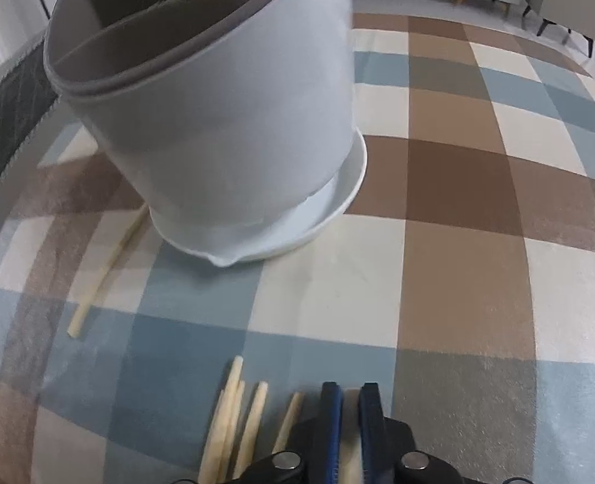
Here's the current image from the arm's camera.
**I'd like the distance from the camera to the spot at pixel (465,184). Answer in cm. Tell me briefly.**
About 16.8 centimeters from the camera.

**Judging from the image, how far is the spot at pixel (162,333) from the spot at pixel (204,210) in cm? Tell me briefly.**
Somewhere around 6.4 centimeters.

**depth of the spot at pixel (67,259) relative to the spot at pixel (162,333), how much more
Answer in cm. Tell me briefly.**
4.2 centimeters.

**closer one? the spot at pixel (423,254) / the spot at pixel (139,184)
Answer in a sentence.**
The spot at pixel (139,184) sits closer.

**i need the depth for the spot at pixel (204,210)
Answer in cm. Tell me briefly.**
Close to 12.6 centimeters.

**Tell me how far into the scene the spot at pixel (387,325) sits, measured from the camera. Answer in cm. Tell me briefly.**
Looks like 13.3 centimeters.

